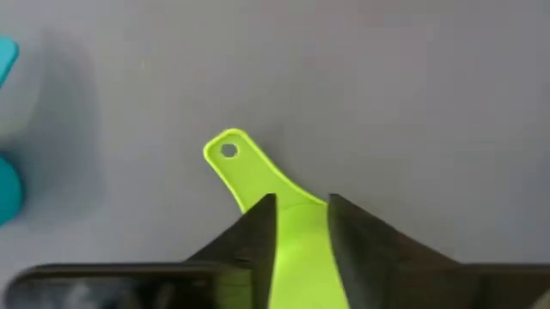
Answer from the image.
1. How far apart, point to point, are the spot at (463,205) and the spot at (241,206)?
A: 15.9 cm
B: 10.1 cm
A
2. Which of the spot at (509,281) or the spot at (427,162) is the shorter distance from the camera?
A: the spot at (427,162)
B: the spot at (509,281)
B
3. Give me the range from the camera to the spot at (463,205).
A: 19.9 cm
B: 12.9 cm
A
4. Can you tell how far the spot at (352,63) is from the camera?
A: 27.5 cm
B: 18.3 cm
B
